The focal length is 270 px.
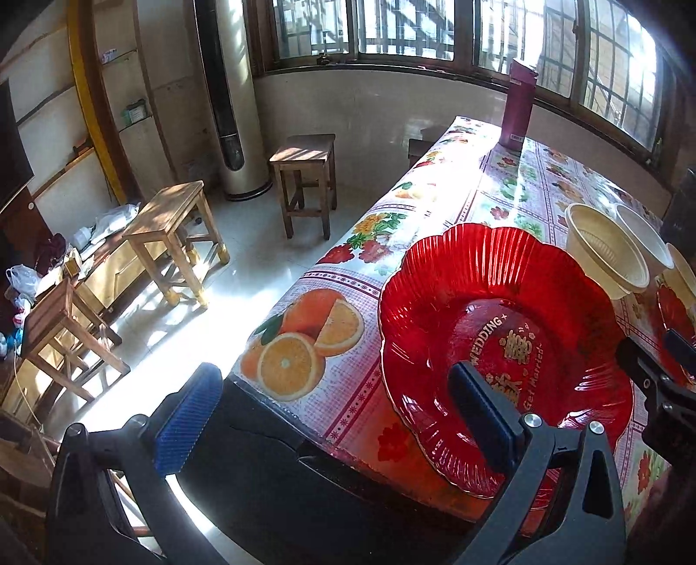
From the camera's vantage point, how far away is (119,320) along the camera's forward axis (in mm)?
1127

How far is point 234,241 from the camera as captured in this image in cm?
146.0

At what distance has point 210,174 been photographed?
1733 mm

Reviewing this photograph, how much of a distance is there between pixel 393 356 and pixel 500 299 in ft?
0.411

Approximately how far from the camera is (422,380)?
0.146 metres

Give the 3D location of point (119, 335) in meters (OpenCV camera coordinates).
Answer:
(-1.143, 0.266, 1.069)

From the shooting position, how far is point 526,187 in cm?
32.9

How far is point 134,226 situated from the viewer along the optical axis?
0.856 metres

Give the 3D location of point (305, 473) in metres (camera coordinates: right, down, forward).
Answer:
(-0.016, 0.102, 0.119)

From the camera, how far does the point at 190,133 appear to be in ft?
4.625

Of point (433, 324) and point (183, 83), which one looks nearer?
point (433, 324)

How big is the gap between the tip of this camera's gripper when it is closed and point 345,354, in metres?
0.035

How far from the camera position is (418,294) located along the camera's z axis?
17.6 cm

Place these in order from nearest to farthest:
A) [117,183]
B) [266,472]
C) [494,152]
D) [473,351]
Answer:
[266,472] < [473,351] < [494,152] < [117,183]

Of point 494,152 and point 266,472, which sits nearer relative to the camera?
point 266,472

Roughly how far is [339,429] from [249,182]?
1.847m

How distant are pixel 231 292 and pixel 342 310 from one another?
1.146 meters

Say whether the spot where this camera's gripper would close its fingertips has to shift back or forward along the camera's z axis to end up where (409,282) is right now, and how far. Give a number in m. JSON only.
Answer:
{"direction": "forward", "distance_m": 0.037}

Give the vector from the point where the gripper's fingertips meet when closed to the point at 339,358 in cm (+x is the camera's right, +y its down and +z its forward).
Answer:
(0.4, 1.1, 3.2)

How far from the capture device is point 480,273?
0.191 metres

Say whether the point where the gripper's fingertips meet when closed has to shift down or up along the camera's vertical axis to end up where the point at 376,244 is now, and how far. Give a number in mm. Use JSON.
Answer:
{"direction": "up", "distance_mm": 71}

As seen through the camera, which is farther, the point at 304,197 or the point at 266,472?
the point at 304,197

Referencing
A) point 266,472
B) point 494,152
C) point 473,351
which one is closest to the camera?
point 266,472

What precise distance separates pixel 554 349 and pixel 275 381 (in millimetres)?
213

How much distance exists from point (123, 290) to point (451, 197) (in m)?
1.558

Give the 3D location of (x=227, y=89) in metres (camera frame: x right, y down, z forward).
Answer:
(-0.629, -1.148, 1.172)

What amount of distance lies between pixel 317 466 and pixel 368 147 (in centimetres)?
163.0
